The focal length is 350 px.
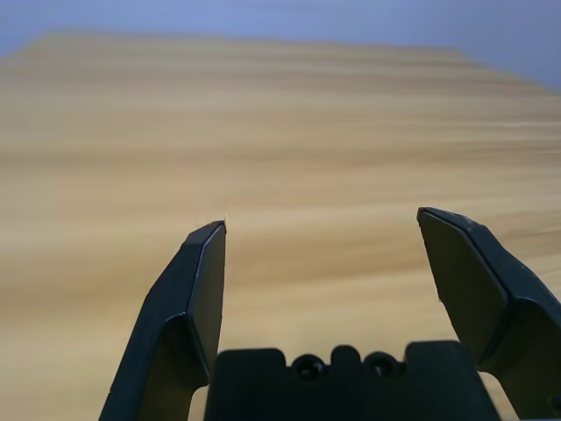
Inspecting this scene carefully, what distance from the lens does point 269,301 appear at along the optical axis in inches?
10.75

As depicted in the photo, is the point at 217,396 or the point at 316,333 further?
the point at 316,333

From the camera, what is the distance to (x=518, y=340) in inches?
2.90

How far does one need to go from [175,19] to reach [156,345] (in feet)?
2.14

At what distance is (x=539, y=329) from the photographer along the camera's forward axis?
6.9cm

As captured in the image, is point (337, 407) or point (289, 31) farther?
point (289, 31)

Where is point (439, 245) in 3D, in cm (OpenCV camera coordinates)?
(4.8, 1.0, 10.5)

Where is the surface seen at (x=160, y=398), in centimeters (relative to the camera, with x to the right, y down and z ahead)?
(-2.3, 3.6, 6.7)

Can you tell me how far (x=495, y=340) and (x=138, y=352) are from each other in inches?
3.01

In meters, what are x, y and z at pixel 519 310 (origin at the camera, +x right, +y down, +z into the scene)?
(0.050, 0.020, 0.071)

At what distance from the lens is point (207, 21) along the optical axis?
0.60 m

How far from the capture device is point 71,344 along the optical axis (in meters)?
0.22

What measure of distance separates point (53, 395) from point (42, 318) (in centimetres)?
5.4

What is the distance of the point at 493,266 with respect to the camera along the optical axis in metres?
0.08

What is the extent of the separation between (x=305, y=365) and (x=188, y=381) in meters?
0.04

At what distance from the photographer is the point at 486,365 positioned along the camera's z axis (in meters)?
0.08

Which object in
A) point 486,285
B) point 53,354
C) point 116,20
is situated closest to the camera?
point 486,285

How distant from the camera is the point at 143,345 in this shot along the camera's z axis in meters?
0.07

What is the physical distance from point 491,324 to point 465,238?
2.3 cm

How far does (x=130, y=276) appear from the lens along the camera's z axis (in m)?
0.26

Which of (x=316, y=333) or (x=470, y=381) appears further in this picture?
(x=316, y=333)

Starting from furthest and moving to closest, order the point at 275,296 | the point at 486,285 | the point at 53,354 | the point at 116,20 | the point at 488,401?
the point at 116,20 > the point at 275,296 > the point at 53,354 > the point at 486,285 > the point at 488,401
